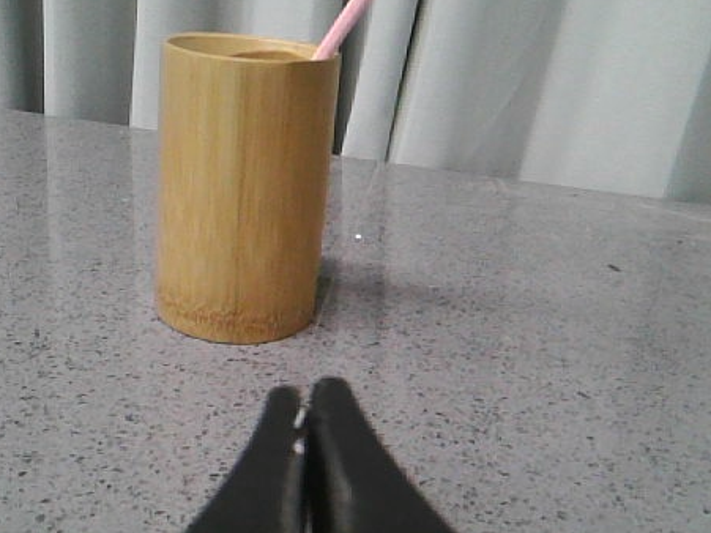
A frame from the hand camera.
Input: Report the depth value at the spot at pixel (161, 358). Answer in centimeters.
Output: 33.2
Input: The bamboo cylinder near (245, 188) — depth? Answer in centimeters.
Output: 32.1
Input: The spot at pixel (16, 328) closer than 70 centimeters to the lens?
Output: Yep
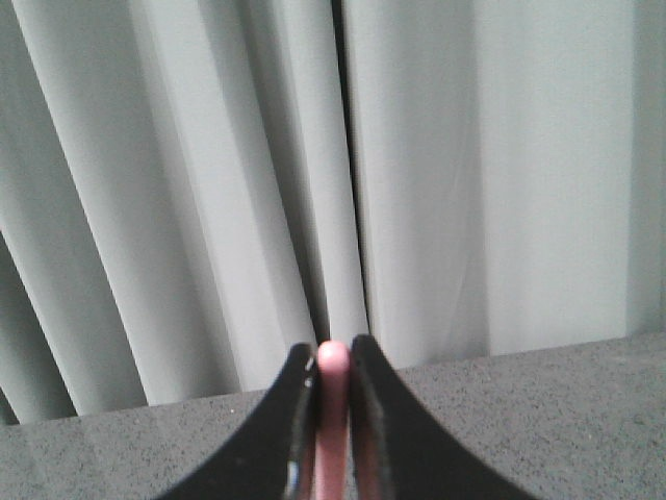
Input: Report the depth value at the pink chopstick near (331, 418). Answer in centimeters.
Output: 10.7
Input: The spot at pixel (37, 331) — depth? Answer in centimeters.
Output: 55.3
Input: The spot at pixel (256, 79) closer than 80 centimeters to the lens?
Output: Yep
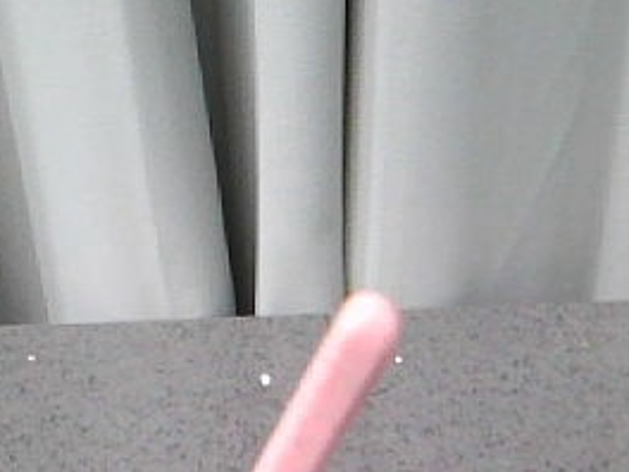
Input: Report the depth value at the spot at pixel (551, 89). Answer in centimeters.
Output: 51.5
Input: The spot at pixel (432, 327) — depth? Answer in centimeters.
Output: 52.0
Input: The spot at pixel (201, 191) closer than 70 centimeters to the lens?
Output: Yep
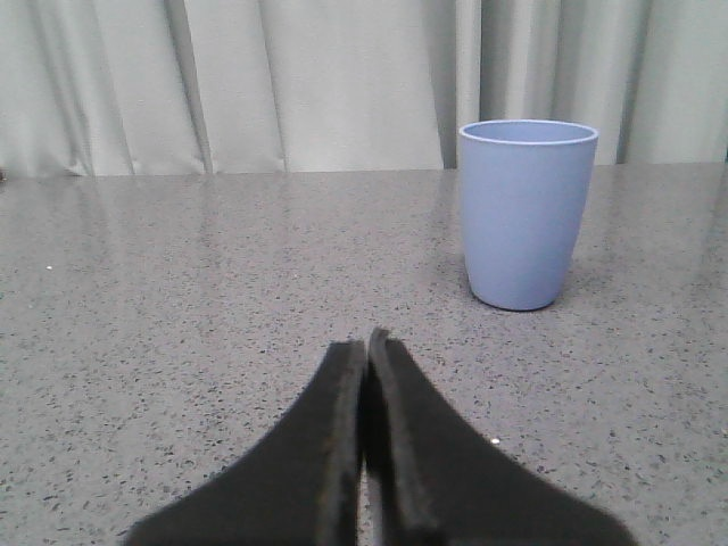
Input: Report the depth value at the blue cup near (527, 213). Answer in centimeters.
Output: 30.6
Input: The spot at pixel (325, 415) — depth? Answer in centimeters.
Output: 8.6
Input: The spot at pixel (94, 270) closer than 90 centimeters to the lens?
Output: Yep
